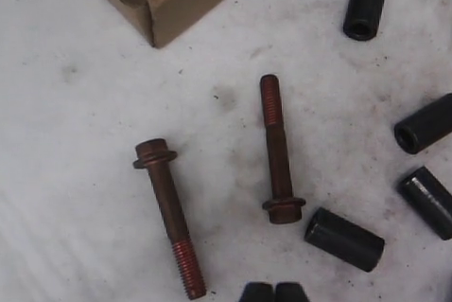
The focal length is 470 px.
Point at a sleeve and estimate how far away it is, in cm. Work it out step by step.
Position in the image: (344, 239)
Endpoints: (309, 222), (381, 258)
Apparent size = √((381 - 309)² + (258 - 222)²) = 80 px
Real size ≈ 3.6 cm
Depth = focal length × real size / apparent size = 470 × 3.6 / 80 = 21.1 cm
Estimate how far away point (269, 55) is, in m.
0.242
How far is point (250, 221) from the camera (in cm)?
22.4
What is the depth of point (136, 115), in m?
0.227
